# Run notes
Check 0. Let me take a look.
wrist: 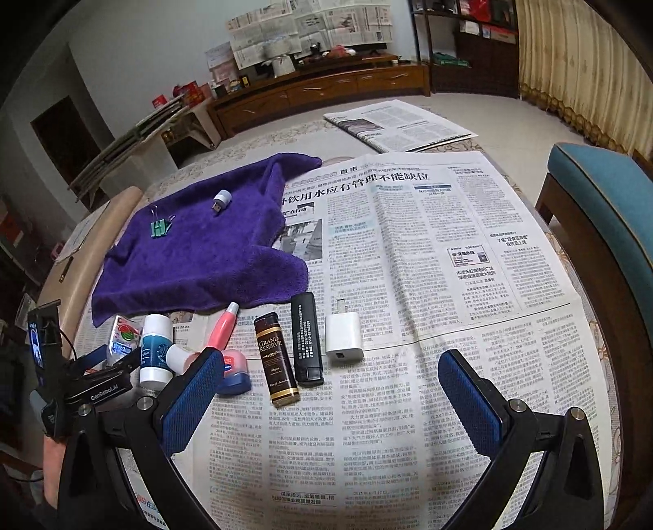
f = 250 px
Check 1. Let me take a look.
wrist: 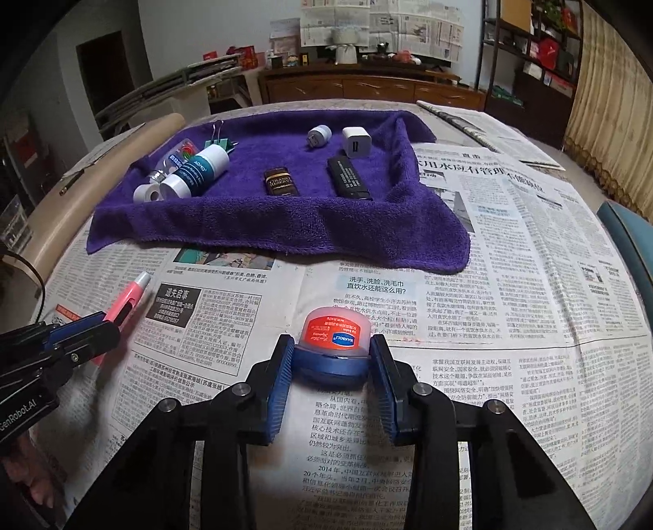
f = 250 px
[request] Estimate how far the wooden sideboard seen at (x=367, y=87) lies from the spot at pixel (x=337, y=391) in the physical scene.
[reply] 204.3 centimetres
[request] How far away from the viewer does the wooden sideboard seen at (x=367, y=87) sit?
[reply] 148.1 centimetres
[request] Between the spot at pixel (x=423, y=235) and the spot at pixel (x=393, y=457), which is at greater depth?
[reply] The spot at pixel (x=423, y=235)
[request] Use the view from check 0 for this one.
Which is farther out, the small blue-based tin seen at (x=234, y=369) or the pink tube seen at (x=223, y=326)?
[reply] The pink tube
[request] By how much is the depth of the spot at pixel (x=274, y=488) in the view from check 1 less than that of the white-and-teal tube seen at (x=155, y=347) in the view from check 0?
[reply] 10.9 centimetres
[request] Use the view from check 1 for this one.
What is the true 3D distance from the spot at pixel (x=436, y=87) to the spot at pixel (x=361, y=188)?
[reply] 198.0 centimetres
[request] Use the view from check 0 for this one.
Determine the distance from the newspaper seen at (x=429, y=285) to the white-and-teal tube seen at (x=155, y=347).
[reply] 25.7 centimetres
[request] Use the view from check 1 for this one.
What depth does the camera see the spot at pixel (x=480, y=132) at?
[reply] 30.7 centimetres
